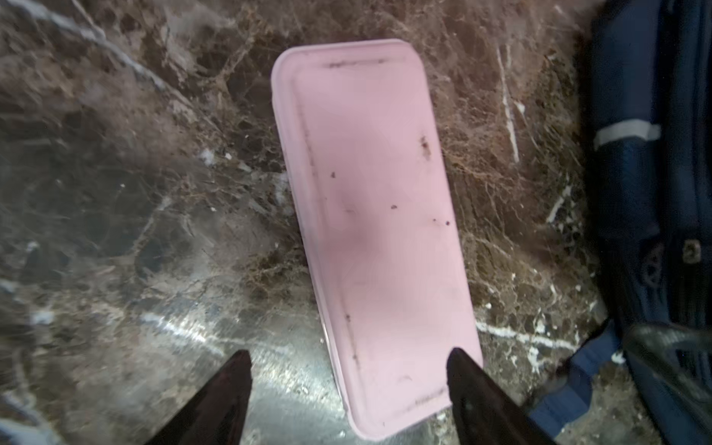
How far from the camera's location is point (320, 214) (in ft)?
0.43

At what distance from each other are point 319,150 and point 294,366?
119 mm

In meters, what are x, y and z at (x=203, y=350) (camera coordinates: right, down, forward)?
(-0.084, 0.066, 0.140)

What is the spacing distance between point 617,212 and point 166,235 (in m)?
0.31

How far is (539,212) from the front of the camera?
0.699 feet

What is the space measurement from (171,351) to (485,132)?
9.55 inches

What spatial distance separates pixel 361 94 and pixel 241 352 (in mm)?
127

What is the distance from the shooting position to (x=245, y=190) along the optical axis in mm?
146

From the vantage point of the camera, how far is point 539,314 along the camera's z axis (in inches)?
8.41

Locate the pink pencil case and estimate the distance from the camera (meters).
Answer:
(376, 233), 0.140 meters

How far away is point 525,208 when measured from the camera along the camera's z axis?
0.21 m

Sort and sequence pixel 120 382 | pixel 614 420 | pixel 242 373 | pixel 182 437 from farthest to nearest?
pixel 614 420 > pixel 120 382 > pixel 242 373 > pixel 182 437

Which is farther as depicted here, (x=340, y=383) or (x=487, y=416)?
(x=340, y=383)

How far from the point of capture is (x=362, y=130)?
5.42 inches

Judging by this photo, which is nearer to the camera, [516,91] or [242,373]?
[242,373]

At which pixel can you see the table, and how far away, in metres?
(106,193), 0.126 metres

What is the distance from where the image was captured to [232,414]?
0.301 ft

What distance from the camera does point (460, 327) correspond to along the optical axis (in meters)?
0.16

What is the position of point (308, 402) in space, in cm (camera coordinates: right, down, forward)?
(-2.9, 10.2, 15.8)
